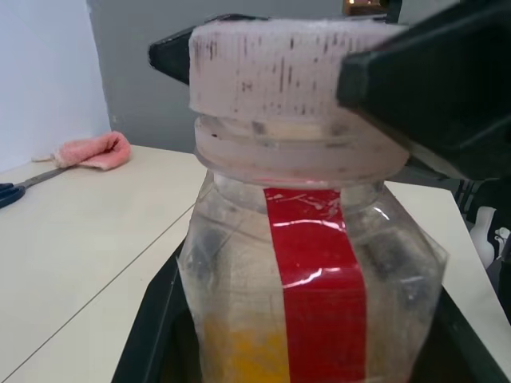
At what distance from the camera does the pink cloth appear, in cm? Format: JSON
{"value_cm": 59.2}
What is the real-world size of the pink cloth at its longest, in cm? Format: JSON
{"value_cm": 13.6}
